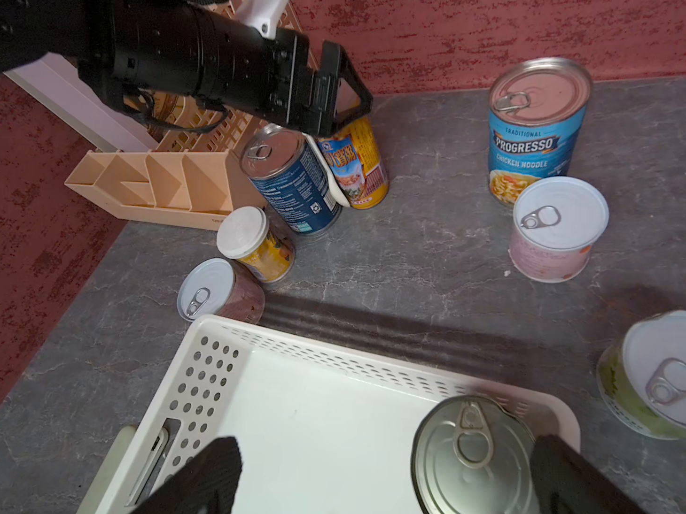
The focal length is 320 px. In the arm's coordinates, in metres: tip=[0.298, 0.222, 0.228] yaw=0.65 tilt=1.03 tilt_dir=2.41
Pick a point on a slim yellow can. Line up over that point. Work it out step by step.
Slim yellow can: pixel (359, 165)
Going straight down, the gripper lands at: (437, 466)
Error right in the picture ≈ -0.072 m
Error up in the picture ≈ 0.292 m
Picture right, in the arm's axes = (cos(yaw), sin(yaw)) = (cos(0.65), sin(0.65)) = (0.796, 0.605)
Picture up, in the arm's axes = (-sin(yaw), cos(yaw)) = (-0.605, 0.796)
Move = error right × picture right + error up × picture up = -0.072 × (0.796, 0.605) + 0.292 × (-0.605, 0.796) = (-0.234, 0.189) m
Goal = tip + move = (0.298, 0.222) + (-0.234, 0.189) = (0.064, 0.411) m
Distance to move = √((-0.234)² + 0.189²) = 0.301 m
Lined up to begin with (within 0.02 m)? 0.301 ≥ 0.02, so no
